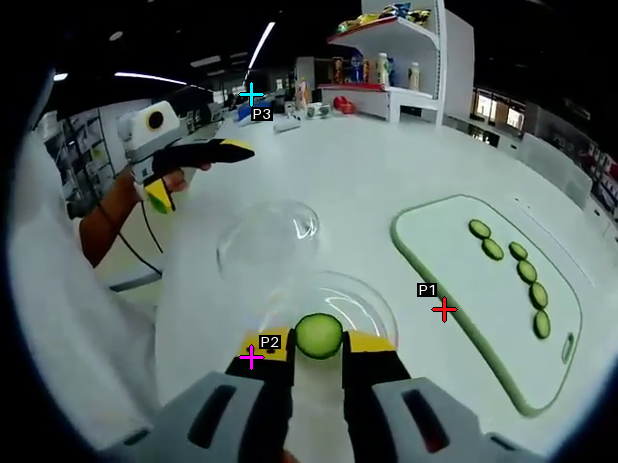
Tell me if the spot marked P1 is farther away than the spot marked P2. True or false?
true

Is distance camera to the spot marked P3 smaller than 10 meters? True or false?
true

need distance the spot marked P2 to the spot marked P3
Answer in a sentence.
The segment joining the spot marked P2 and the spot marked P3 has a length of 6.923 meters.

